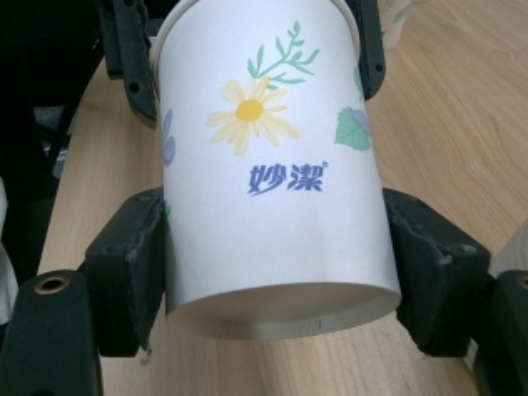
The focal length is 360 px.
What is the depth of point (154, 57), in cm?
12.2
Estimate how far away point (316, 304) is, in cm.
8.0
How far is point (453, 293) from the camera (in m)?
0.07
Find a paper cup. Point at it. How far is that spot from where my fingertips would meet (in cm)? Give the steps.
Where the fingertips would meet: pixel (268, 223), depth ≈ 11.2 cm
Paper cup: pixel (281, 266), depth ≈ 6.8 cm
Forward = object depth - fingertip depth = 6.8 - 11.2 = -4.4 cm
Right of the fingertips ≈ -0.1 cm
Down from the fingertips ≈ 0.5 cm
Distance = sqrt(forward^2 + right^2 + down^2) = sqrt((-4.4)^2 + (-0.1)^2 + 0.5^2) = 4.4 cm
